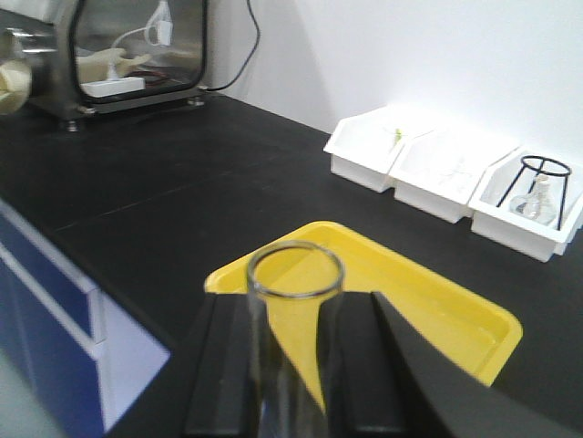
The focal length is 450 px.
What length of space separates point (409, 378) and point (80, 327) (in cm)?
88.4

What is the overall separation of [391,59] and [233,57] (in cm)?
54.9

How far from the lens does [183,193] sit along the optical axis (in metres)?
0.859

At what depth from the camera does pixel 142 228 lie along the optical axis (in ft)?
2.439

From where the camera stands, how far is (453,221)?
857 millimetres

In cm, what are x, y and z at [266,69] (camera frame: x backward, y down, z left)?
(-134.2, -40.0, 7.6)

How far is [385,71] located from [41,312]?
0.949 metres

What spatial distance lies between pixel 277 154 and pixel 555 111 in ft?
1.923

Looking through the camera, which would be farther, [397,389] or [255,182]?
[255,182]

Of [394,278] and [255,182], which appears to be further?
[255,182]

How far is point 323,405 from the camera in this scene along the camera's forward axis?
0.329 feet

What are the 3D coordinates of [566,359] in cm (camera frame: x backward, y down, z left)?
(-56.9, 19.5, -34.4)

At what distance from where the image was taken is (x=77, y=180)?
872 mm

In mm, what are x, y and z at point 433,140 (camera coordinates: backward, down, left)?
(-969, -135, -303)

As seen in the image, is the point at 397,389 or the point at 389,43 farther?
the point at 389,43

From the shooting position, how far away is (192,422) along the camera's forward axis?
0.235 feet

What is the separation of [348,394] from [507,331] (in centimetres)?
55.8

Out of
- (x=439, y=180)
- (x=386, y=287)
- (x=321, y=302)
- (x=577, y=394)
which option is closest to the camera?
(x=321, y=302)

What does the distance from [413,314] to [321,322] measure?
543mm

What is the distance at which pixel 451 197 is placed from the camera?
0.822m

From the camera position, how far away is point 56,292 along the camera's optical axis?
85.9cm

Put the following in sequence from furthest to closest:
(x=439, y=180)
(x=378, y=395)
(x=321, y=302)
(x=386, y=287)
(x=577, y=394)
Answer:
(x=439, y=180) > (x=386, y=287) > (x=577, y=394) > (x=321, y=302) > (x=378, y=395)

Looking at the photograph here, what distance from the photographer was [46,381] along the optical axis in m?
1.123
